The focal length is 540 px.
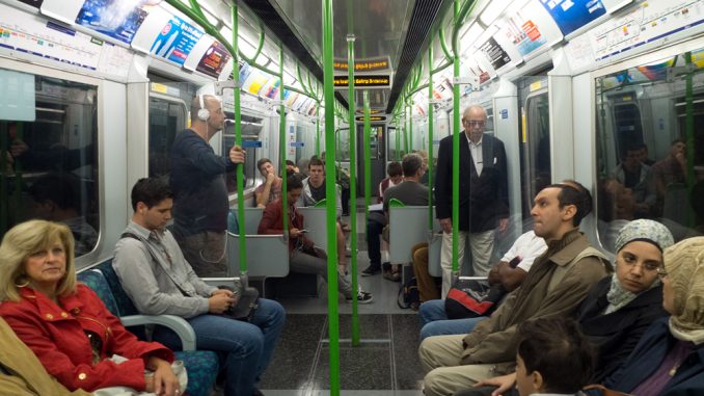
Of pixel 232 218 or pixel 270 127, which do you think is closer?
pixel 232 218

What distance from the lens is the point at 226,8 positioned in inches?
184

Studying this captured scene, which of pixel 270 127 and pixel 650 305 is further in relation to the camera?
pixel 270 127

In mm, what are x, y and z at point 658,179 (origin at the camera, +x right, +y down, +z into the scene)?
(1863, -113, 3252)

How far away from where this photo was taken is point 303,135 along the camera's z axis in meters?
11.0

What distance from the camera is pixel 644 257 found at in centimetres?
218

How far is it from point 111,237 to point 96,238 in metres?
0.14

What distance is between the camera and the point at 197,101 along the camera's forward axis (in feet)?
12.4

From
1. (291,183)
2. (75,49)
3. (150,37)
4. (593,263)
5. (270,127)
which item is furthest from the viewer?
(270,127)

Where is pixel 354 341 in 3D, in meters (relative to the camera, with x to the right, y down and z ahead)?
(0.02, 1.16, 4.34)

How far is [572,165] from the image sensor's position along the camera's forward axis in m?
4.18

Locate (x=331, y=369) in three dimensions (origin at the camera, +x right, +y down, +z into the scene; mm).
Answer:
(-87, 738, 2307)

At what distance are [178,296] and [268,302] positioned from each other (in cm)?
69

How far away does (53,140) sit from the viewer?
339 centimetres

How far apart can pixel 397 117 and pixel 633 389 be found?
12.3 metres

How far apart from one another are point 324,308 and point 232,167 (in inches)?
87.9

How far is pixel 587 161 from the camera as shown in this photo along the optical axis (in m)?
4.01

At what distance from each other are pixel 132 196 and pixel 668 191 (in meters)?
3.10

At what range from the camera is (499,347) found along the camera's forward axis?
2.51 m

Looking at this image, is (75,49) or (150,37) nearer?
(75,49)

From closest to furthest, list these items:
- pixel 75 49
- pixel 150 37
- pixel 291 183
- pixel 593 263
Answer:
pixel 593 263 → pixel 75 49 → pixel 150 37 → pixel 291 183

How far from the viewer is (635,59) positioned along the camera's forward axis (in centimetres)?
338

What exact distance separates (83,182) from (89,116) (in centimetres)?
46
